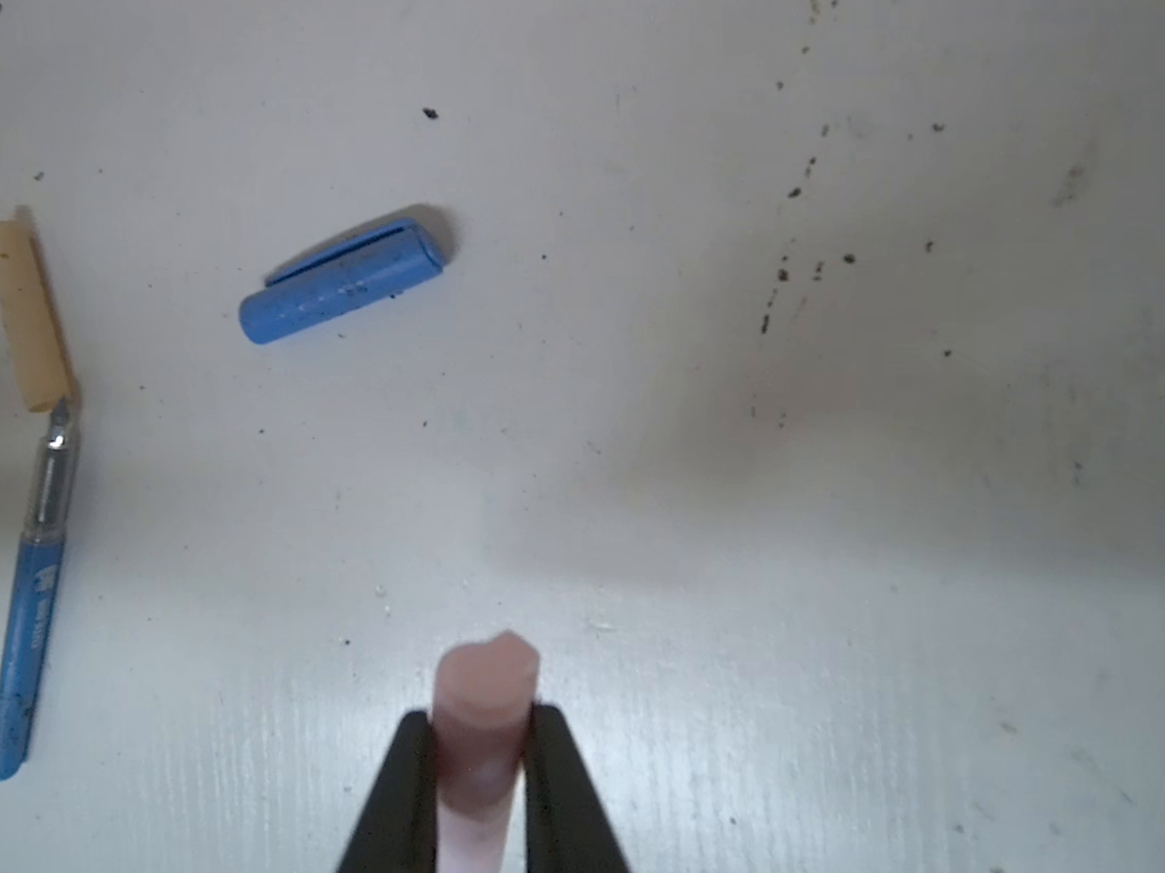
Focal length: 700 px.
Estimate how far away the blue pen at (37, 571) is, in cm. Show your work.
True size: about 12.0 cm
Opposite edges: (5, 778), (64, 400)
Size in the image = sqrt((64 - 5)^2 + (778 - 400)^2) = 383 px
Depth = focal length * true size / size in the image = 700 * 12.0 / 383 = 21.9 cm
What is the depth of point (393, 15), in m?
0.180
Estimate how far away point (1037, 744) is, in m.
0.131
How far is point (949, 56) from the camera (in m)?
0.135
